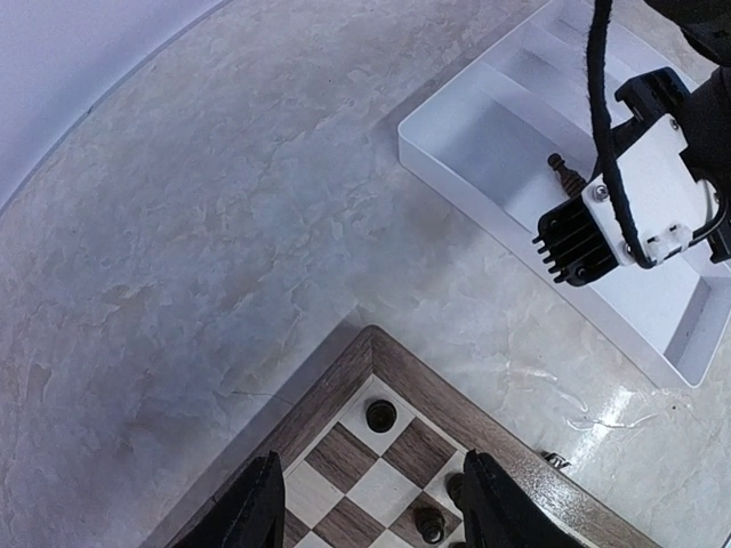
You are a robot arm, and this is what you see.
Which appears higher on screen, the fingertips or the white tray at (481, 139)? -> the white tray at (481, 139)
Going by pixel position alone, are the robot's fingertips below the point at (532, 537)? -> no
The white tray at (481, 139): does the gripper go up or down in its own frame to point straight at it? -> up
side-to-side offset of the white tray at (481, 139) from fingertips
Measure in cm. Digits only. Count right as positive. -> +8.6
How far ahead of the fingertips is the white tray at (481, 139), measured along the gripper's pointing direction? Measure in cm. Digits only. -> 23.7
